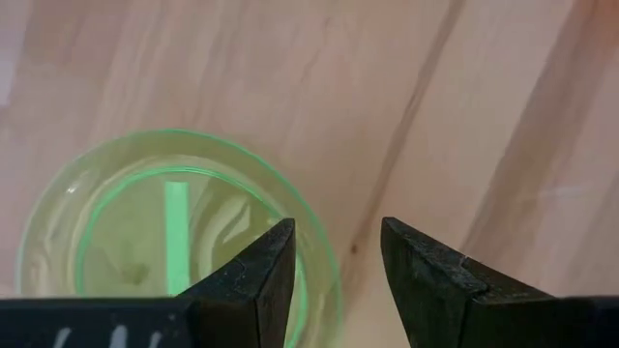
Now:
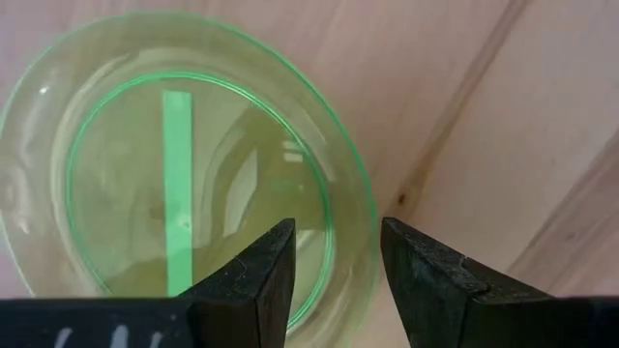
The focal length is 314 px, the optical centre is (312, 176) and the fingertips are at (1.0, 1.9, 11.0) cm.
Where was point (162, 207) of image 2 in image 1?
[164, 271]
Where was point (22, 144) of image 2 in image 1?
[47, 234]
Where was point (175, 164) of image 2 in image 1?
[175, 237]
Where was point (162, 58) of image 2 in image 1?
[164, 159]
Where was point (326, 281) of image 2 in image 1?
[303, 320]
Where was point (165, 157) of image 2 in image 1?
[167, 232]
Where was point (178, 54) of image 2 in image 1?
[177, 156]
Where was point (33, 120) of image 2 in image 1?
[59, 213]
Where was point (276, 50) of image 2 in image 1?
[252, 149]
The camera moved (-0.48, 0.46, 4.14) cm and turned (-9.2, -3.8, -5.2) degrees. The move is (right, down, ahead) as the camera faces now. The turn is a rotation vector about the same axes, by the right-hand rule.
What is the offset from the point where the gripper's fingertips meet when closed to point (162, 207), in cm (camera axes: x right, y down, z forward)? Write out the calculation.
Same point in image 1: (164, 271)
Lens distortion: small
Corrected for the turn = (164, 271) rotated by (9.2, 3.8, 5.2) degrees = (188, 204)
Shift in x = 188 − 162 = 26 px
Pixels from centre = 188 − 312 = -124 px
Depth = (focal length × move right − pixels from centre × move ahead) ÷ shift = (314 × (-0.48) − (-124) × 4.14) ÷ 26 = (-150.72 − (-513.36)) ÷ 26 = 362.64 ÷ 26 = 13.9 cm
Right of the camera = (x − centre x) × depth ÷ focal length = (162 − 312) × 13.9 ÷ 314 = -6.6 cm
Down from the camera = (y − centre y) × depth ÷ focal length = (207 − 176) × 13.9 ÷ 314 = 1.4 cm
From the fingertips = (right, down, depth) − fingertips = (-6.6, 1.4, 13.9) − (1.0, 1.9, 11.0) = (-7.6, -0.5, 2.9) cm
Between the fingers? no
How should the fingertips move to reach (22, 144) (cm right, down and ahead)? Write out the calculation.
Same point in image 1: (47, 234)
Lens distortion: small
Corrected for the turn = (47, 234) rotated by (9.2, 3.8, 5.2) degrees = (82, 160)
Shift in x = 82 − 22 = 60 px
Pixels from centre = 82 − 312 = -230 px
Depth = (focal length × move right − pixels from centre × move ahead) ÷ shift = (314 × (-0.48) − (-230) × 4.14) ÷ 60 = (-150.72 − (-952.2)) ÷ 60 = 801.48 ÷ 60 = 13.4 cm
Right of the camera = (x − centre x) × depth ÷ focal length = (22 − 312) × 13.4 ÷ 314 = -12.4 cm
Down from the camera = (y − centre y) × depth ÷ focal length = (144 − 176) × 13.4 ÷ 314 = -1.4 cm
From the fingertips = (right, down, depth) − fingertips = (-12.4, -1.4, 13.4) − (1.0, 1.9, 11.0) = (-13.4, -3.3, 2.4) cm
Between the fingers? no
